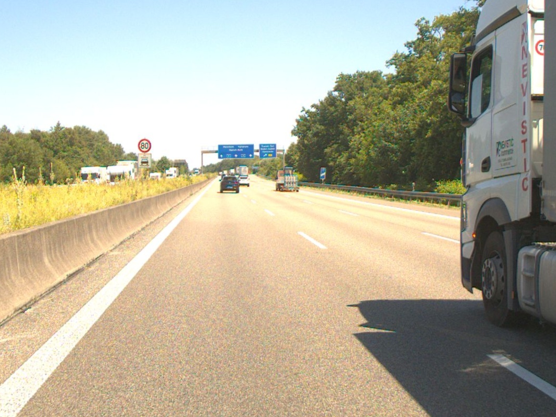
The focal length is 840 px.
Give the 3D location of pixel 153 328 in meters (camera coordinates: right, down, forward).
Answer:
(-1.31, 1.20, 8.89)

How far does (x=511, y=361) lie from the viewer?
7.46 m

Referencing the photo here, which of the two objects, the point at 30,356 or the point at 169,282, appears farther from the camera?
the point at 169,282

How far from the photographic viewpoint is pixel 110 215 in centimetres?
1955

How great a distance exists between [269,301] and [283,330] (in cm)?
204

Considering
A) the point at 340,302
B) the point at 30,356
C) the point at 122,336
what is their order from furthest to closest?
the point at 340,302 > the point at 122,336 > the point at 30,356

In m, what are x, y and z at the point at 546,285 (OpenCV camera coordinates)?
(2.49, 0.68, 8.02)

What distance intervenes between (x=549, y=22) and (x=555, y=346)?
9.28 ft

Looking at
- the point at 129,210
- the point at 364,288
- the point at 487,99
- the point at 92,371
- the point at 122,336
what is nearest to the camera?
the point at 92,371

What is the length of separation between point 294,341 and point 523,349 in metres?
2.14

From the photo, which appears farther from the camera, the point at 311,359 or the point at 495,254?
the point at 495,254

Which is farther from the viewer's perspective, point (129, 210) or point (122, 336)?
point (129, 210)

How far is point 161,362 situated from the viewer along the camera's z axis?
7299mm

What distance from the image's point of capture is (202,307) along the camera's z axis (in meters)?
10.5

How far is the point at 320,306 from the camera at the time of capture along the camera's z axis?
34.9 ft

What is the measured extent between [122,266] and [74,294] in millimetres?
4077

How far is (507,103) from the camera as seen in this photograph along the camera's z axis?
30.0 feet

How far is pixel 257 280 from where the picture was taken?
44.0 feet

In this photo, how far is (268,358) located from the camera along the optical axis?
747 centimetres

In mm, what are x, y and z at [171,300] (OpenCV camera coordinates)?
(-1394, 1146, 11028)

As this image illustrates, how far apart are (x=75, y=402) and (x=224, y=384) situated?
3.81 feet

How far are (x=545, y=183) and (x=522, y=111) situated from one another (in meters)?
0.87

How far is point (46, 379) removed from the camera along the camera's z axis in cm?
657
